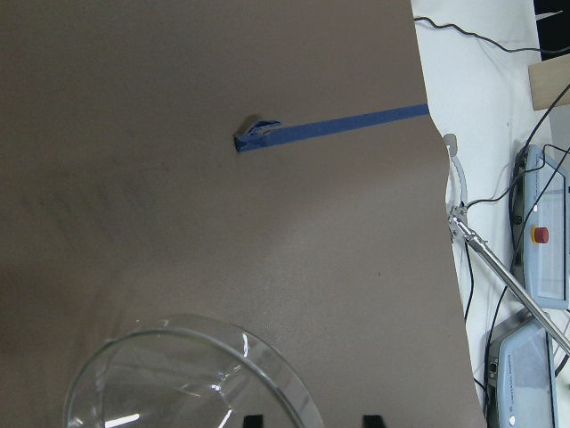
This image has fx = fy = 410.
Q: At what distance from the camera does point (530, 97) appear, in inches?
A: 32.4 inches.
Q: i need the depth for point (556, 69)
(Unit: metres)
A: 0.797 metres.
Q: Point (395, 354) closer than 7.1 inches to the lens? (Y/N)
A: N.
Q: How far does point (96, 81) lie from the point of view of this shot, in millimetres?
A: 195 millimetres.
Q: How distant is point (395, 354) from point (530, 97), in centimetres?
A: 72.0 centimetres.
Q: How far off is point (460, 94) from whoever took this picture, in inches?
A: 25.1 inches.
